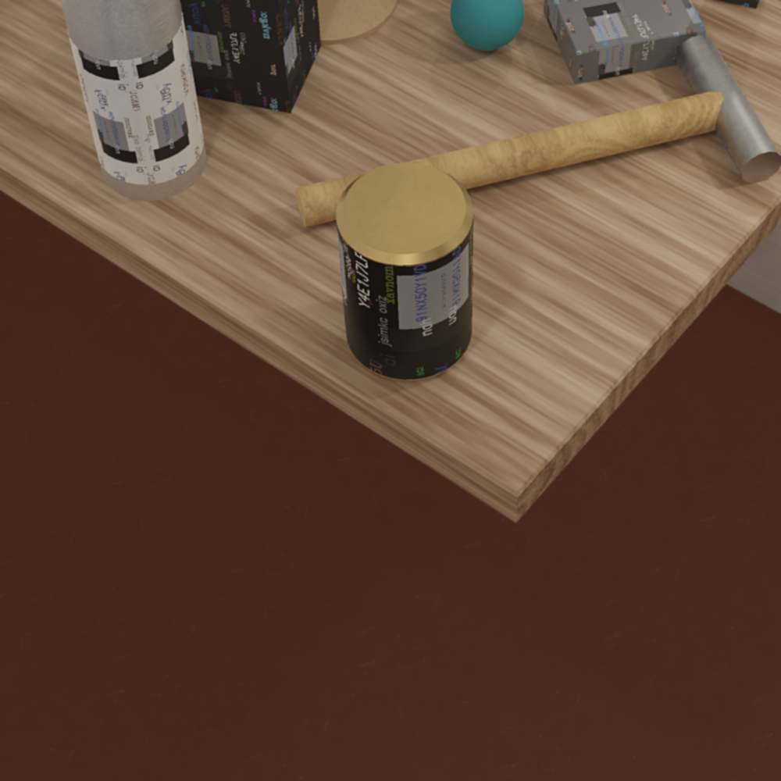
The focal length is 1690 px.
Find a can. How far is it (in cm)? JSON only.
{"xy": [406, 269], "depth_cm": 88.9}
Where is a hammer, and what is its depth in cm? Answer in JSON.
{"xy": [603, 137], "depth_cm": 105.3}
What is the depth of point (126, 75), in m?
0.977
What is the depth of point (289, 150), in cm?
108.5
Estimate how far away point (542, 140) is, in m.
1.048
